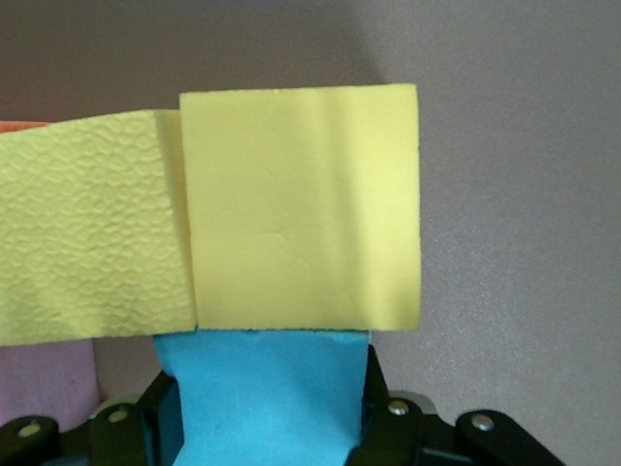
How far off is the yellow block at [304, 202] from whoever took this picture? Give it in centimeters. A rough figure will do. 11cm
I'm curious how wide the yellow block at [304, 202] is. Give it in centimeters. A rough figure will do. 6cm
Quick one: depth of the light blue block at [270, 397]? Give it in centimeters. A rough figure will do. 12cm
